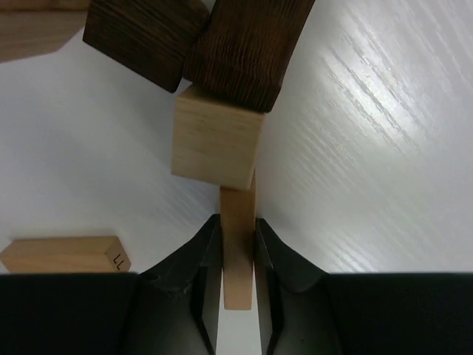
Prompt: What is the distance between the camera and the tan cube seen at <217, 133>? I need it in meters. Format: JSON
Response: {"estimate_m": 0.094}

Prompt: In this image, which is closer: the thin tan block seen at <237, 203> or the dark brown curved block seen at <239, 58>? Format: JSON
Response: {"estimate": "dark brown curved block"}

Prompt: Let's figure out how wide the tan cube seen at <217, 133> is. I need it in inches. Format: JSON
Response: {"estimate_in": 1.1}

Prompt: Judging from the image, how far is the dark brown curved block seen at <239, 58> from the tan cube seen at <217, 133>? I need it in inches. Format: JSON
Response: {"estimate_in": 0.9}

